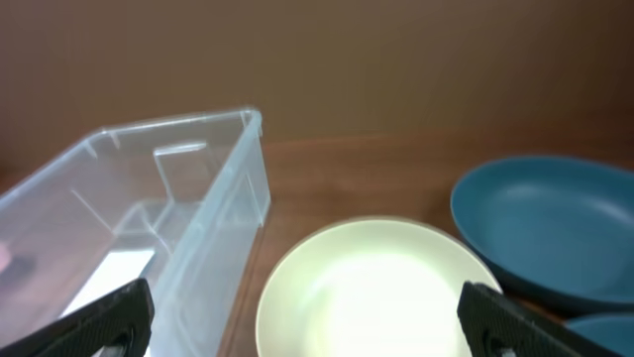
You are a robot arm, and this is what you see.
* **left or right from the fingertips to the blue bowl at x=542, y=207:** Right.
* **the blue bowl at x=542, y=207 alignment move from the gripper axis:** Right by 27cm, then down by 12cm.
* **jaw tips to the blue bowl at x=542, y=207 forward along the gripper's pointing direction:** 26cm.
